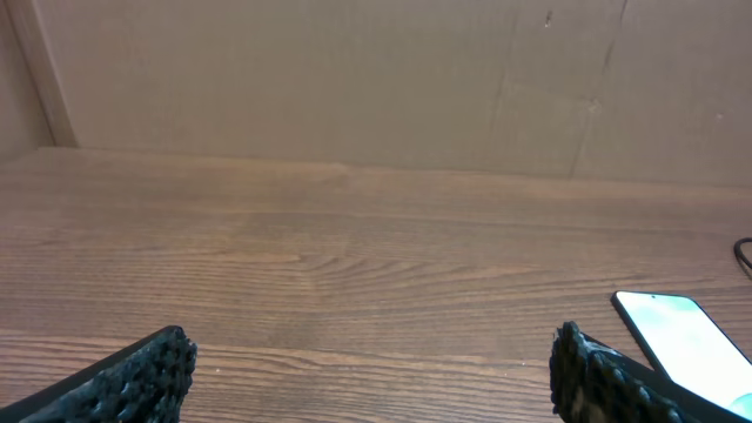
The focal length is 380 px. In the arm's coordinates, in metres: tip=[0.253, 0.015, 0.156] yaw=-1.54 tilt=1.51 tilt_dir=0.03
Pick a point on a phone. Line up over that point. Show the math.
Phone: at (690, 351)
Going straight down, the gripper lands: below the image
Offset right in the image ≈ 0.268 m
Offset up in the image ≈ 0.146 m
Image right, in the arm's axes = (cos(yaw), sin(yaw)) = (cos(-1.54), sin(-1.54)) = (0.031, -1.000)
Image up, in the arm's axes = (-sin(yaw), cos(yaw)) = (1.000, 0.031)
Move = offset right × image right + offset up × image up = 0.268 × (0.031, -1.000) + 0.146 × (1.000, 0.031) = (0.154, -0.263) m
New position = tip + move = (0.253, 0.015) + (0.154, -0.263) = (0.407, -0.248) m
Distance to move = √(0.154² + (-0.263)²) = 0.305 m
Lined up before the move (within 0.02 m)? 0.305 ≥ 0.02, so no
